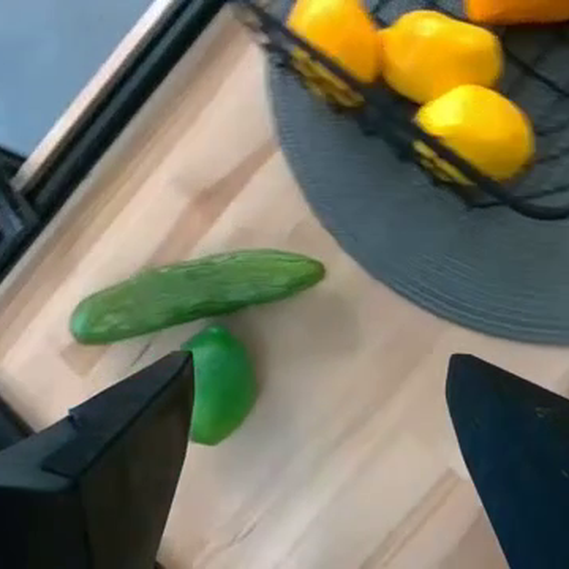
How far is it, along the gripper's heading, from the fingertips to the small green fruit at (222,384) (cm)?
about 15.8 cm
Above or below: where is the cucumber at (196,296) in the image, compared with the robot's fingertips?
above
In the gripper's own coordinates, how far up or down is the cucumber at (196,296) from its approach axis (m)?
0.052 m down
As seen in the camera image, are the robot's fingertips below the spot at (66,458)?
no
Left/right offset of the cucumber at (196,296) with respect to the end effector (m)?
0.063 m to the left
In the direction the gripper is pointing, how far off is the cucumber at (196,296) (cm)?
about 18.5 cm
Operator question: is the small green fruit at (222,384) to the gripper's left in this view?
yes
